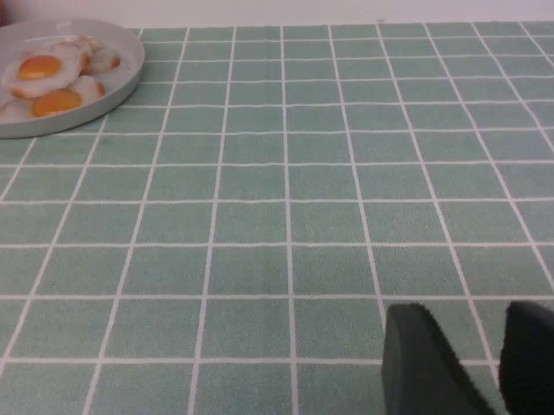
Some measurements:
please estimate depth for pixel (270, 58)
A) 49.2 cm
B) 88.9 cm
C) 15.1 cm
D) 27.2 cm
A
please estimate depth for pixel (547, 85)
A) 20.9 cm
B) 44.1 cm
B
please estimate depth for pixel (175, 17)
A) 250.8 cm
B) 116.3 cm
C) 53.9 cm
C
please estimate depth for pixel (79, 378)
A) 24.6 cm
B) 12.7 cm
A
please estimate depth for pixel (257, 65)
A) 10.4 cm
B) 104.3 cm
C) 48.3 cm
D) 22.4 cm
C
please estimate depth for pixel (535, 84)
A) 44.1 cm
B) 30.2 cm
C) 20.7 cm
A
